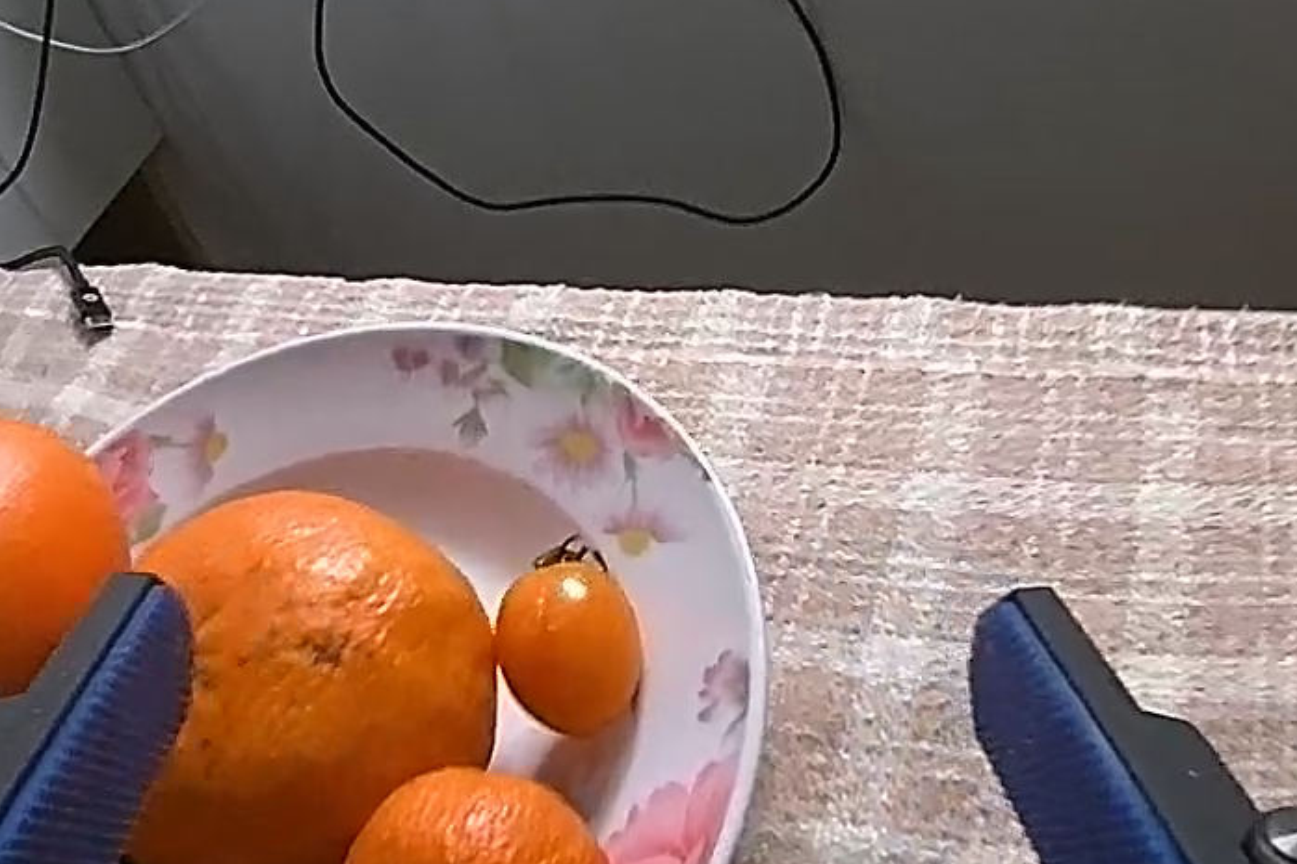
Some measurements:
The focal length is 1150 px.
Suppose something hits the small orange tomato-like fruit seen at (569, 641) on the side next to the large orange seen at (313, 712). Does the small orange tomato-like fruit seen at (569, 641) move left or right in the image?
right
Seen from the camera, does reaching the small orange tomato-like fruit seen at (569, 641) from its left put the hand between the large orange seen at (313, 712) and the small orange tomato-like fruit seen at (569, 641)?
yes
